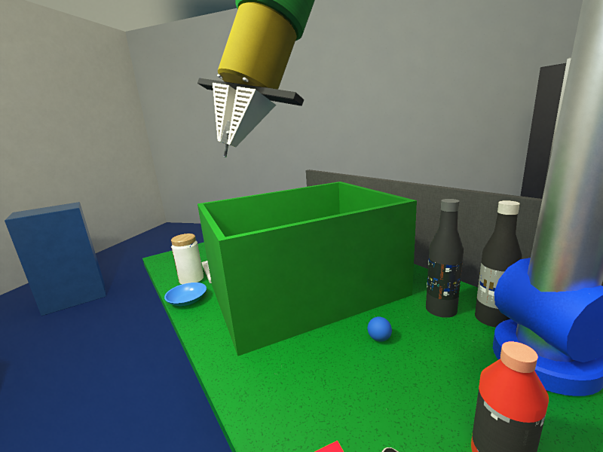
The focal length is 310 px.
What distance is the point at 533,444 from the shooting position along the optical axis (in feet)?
1.03

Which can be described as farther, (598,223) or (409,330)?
(409,330)

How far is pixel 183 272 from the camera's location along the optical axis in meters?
0.79

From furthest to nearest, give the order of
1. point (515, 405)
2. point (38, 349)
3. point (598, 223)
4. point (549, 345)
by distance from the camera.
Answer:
point (38, 349)
point (549, 345)
point (598, 223)
point (515, 405)

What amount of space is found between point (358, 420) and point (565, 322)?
0.30 metres

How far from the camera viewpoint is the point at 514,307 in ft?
1.52

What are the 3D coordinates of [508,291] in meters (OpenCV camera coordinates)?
(0.319, 0.102, 0.473)

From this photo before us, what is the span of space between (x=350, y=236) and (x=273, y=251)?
0.503 feet

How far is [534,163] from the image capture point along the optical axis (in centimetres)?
223.8

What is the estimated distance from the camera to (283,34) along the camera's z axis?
25.7 centimetres

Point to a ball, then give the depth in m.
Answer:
(379, 329), 0.536 m

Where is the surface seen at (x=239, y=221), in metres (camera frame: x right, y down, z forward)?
(-0.159, -0.011, 0.782)

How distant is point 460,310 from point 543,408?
13.30 inches

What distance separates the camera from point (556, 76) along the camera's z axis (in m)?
2.03

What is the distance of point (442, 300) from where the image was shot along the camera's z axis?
60.0cm

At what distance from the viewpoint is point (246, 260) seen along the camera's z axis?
0.51 m

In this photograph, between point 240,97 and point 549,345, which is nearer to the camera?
point 240,97

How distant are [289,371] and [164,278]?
20.57 inches

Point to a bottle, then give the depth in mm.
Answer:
(445, 264), 575 mm
